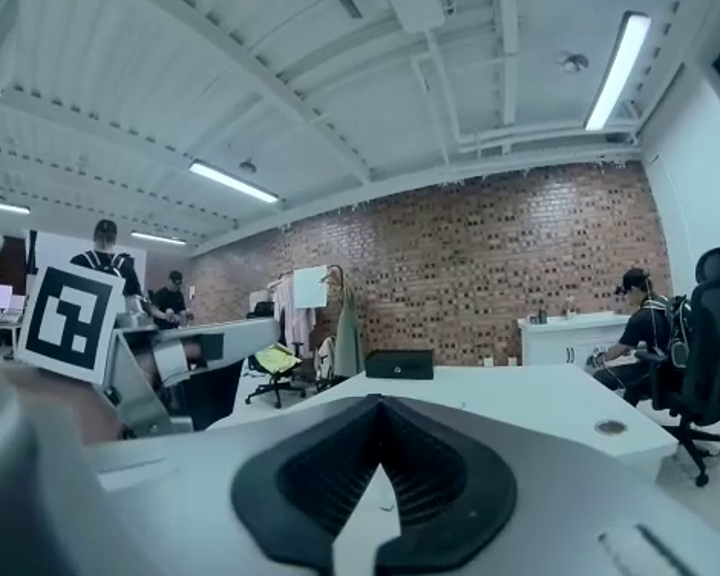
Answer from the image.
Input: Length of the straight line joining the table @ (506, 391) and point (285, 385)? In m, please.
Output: around 2.69 meters
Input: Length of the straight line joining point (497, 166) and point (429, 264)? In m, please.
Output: around 1.33 meters
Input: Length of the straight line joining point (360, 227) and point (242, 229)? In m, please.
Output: around 2.67 meters
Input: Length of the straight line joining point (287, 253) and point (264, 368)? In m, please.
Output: around 1.92 meters
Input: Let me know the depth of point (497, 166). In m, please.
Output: around 2.06 meters
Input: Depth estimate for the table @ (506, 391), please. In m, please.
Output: around 0.52 meters
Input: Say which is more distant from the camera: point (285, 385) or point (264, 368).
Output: point (285, 385)
